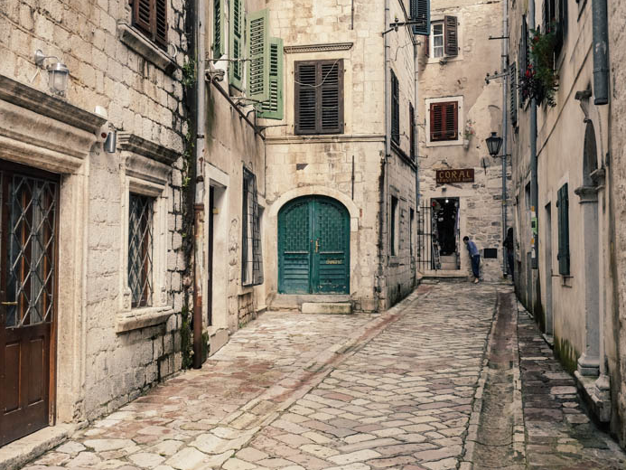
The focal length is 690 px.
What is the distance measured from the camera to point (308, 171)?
1473cm

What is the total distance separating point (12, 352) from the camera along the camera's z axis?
501 centimetres

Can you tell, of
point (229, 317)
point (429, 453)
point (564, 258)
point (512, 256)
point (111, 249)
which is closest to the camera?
point (429, 453)

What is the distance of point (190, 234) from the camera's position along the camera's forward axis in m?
8.29

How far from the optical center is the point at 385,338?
1100cm

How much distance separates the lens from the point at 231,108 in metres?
10.9

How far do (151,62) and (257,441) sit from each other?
4027 mm

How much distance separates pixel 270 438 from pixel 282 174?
9.78m

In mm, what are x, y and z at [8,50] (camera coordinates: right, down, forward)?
(-2079, -1262, 4672)

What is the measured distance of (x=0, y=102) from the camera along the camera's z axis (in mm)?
4486

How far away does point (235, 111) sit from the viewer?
11.2 m

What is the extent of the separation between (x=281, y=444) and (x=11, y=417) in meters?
2.00

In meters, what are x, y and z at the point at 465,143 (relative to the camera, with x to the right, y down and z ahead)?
(4.99, -3.00, 22.63)

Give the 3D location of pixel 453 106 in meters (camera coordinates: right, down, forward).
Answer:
(4.65, -4.28, 22.97)

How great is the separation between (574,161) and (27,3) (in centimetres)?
553

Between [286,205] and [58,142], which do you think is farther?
[286,205]

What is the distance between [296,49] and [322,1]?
1.15 metres

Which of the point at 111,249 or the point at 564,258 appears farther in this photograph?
the point at 564,258

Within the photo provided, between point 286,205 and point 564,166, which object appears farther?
point 286,205

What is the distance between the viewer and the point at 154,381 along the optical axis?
720 cm

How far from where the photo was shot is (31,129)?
4.90 metres

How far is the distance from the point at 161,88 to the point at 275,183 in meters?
7.50

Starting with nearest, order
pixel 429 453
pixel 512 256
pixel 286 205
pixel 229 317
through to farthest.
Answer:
pixel 429 453 → pixel 229 317 → pixel 286 205 → pixel 512 256
